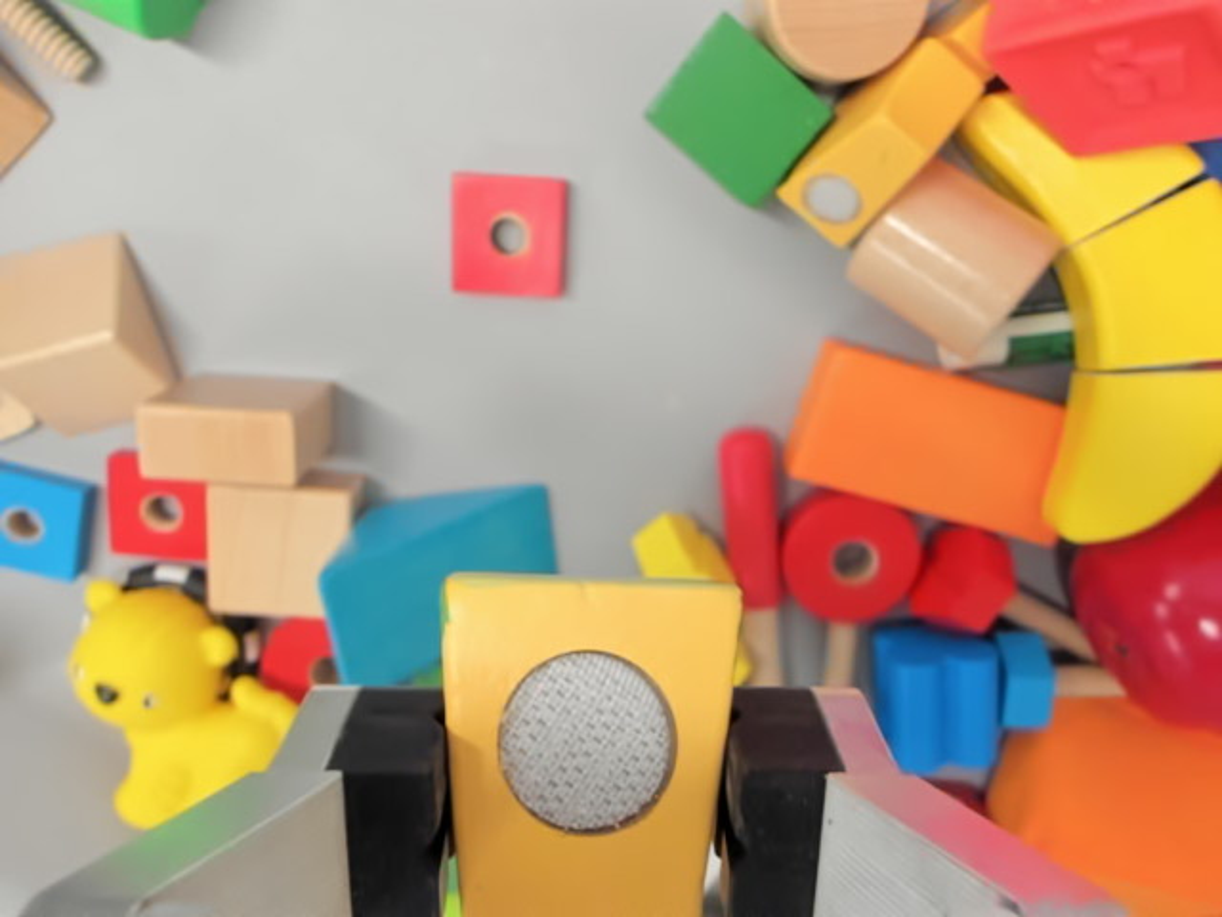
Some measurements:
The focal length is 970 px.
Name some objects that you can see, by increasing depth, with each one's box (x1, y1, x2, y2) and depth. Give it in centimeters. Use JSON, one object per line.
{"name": "red square block", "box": [985, 0, 1222, 155], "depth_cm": 23.2}
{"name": "green cube block", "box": [647, 13, 832, 206], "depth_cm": 26.7}
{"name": "wooden cylinder", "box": [848, 160, 1060, 357], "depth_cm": 26.8}
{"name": "natural wooden block", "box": [136, 376, 334, 487], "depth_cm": 28.0}
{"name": "natural wooden block", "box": [0, 235, 176, 436], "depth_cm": 28.6}
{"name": "blue block", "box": [319, 485, 558, 686], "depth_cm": 28.8}
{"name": "red toy apple", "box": [1069, 478, 1222, 732], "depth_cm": 28.9}
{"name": "red square block", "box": [453, 172, 567, 298], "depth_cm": 30.8}
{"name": "orange rectangular block", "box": [785, 340, 1064, 544], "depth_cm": 30.8}
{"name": "yellow bear figurine", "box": [69, 581, 296, 829], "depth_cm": 30.9}
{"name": "natural wooden block", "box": [208, 470, 365, 617], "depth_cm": 31.3}
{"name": "blue block", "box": [873, 625, 1001, 776], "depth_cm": 32.0}
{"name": "blue block", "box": [0, 462, 95, 581], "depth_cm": 32.4}
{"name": "red square block", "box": [107, 451, 206, 562], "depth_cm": 32.4}
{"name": "blue block", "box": [995, 630, 1056, 730], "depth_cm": 32.4}

